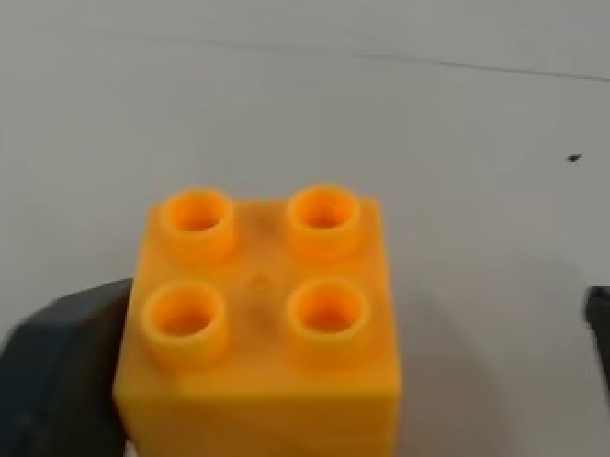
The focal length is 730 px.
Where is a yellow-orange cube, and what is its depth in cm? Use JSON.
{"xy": [263, 360], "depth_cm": 7.9}
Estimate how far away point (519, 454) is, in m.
0.105
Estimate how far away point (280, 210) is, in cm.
9.4
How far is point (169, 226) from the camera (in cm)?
8.8
